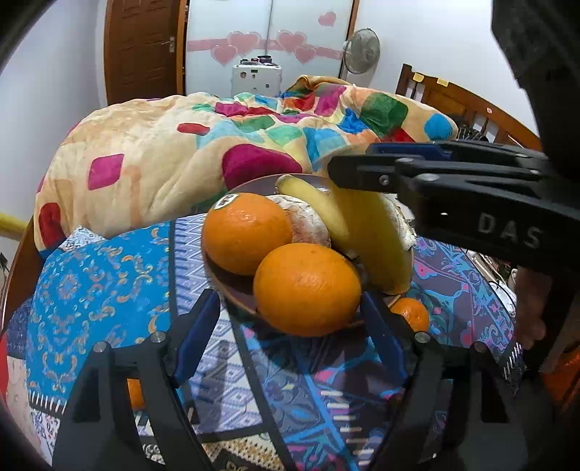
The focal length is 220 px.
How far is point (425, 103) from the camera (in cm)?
110.8
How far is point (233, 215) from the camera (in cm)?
14.3
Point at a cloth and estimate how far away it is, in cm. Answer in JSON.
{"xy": [268, 399], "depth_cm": 11.1}
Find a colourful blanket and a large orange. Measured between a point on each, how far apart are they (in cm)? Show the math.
Colourful blanket: at (140, 162), depth ≈ 34.7 cm
Large orange: at (307, 288), depth ≈ 10.7 cm
Difference across the image ≈ 34.5 cm
Depth difference = 34.7 - 10.7 = 24.0 cm
Straight-line distance = √(difference across the image² + depth difference²) = √(34.5² + 24.0²) = 42.0 cm
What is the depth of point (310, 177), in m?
0.271
